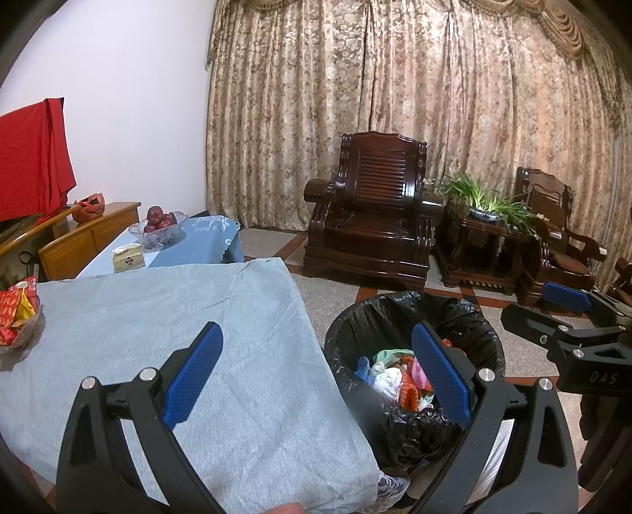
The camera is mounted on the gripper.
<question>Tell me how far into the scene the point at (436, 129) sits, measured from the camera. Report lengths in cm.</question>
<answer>167.1</answer>
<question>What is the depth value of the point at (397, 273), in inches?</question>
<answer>55.6</answer>
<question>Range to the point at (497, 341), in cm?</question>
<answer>35.1</answer>
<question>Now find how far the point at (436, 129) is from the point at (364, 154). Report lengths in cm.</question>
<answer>69.4</answer>
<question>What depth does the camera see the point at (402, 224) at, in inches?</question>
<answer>63.8</answer>
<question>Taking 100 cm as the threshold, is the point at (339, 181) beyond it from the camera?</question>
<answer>yes</answer>
